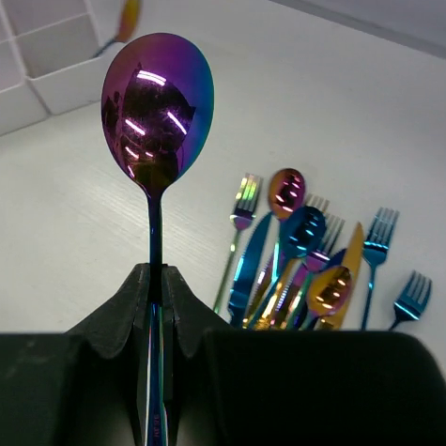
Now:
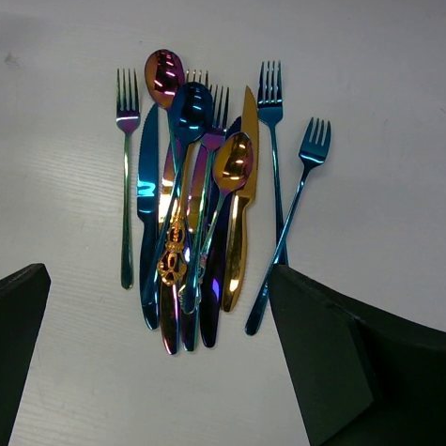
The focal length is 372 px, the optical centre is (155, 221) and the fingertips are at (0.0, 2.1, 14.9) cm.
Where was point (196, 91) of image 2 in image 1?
[314, 218]
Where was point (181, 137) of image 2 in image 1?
[287, 252]
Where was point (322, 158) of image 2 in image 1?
[417, 313]
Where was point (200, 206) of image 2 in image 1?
[287, 318]
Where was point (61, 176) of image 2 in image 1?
[169, 248]
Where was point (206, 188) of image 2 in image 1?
[296, 304]
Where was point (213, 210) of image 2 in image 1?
[298, 326]
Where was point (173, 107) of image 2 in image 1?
[287, 222]
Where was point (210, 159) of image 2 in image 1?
[308, 279]
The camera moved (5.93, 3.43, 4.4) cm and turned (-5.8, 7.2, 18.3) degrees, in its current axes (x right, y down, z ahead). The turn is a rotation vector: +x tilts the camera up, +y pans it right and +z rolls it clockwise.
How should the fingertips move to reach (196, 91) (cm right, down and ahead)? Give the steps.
Match in image 1: (314, 218)
Lens distortion: small
Corrected for the turn = (314, 218) rotated by (5.8, -7.2, -18.3) degrees = (249, 141)
Parallax in x = 249 - 196 = 53 px
Pixels from centre = 249 - 155 = 94 px
Depth = (focal length * move right - pixels from centre * move ahead) / parallax = (372 * 5.93 - 94 * 4.4) / 53 = (2205.96 - 413.6) / 53 = 1792.36 / 53 = 33.8 cm
Right of the camera = (x - centre x) * depth / focal length = (196 - 155) * 33.8 / 372 = 3.7 cm
Down from the camera = (y - centre y) * depth / focal length = (91 - 221) * 33.8 / 372 = -11.8 cm
From the fingertips = (right, down, depth) - fingertips = (3.7, -11.8, 33.8) - (0.0, 2.1, 14.9) = (3.7, -13.9, 18.9) cm
Would closing now pinch that exact spot? no
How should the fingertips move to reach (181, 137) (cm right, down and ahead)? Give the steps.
Match in image 1: (287, 252)
Lens distortion: small
Corrected for the turn = (287, 252) rotated by (5.8, -7.2, -18.3) degrees = (234, 180)
Parallax in x = 234 - 181 = 53 px
Pixels from centre = 234 - 155 = 79 px
Depth = (focal length * move right - pixels from centre * move ahead) / parallax = (372 * 5.93 - 79 * 4.4) / 53 = (2205.96 - 347.6) / 53 = 1858.36 / 53 = 35.1 cm
Right of the camera = (x - centre x) * depth / focal length = (181 - 155) * 35.1 / 372 = 2.5 cm
Down from the camera = (y - centre y) * depth / focal length = (137 - 221) * 35.1 / 372 = -7.9 cm
From the fingertips = (right, down, depth) - fingertips = (2.5, -7.9, 35.1) - (0.0, 2.1, 14.9) = (2.5, -10.0, 20.2) cm
Would closing now pinch that exact spot? no
